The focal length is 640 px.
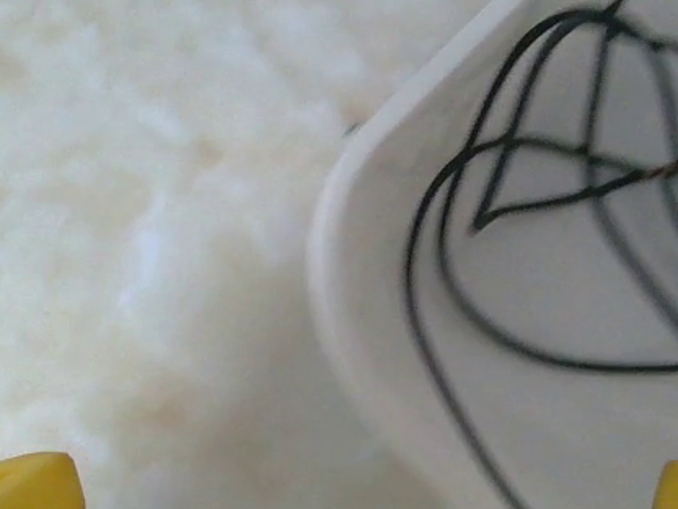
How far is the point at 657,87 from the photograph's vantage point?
0.22 meters

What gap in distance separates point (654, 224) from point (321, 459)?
0.431 feet

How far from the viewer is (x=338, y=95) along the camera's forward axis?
0.710ft

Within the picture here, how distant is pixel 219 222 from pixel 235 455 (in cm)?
7.1

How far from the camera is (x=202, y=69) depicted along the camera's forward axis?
21.6 centimetres

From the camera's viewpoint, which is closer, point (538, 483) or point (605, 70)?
point (538, 483)

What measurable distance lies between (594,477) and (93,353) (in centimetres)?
15.2

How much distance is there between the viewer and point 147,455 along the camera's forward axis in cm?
18.5

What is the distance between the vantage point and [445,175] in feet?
0.68

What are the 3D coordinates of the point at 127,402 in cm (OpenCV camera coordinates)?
(-6.1, 4.3, 18.8)

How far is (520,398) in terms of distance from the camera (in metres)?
0.19

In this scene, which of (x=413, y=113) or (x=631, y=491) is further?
(x=413, y=113)

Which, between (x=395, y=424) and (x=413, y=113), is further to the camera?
(x=413, y=113)

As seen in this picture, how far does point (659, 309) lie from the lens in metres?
0.20

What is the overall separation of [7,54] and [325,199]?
0.378ft

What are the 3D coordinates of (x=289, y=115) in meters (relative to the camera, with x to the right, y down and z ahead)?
(-0.016, -0.046, 0.214)

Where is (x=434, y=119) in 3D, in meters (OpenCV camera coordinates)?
(0.032, -0.045, 0.216)

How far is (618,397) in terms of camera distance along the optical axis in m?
0.19

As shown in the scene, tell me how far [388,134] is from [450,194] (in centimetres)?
3.0

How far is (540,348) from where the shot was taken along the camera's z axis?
0.19 m
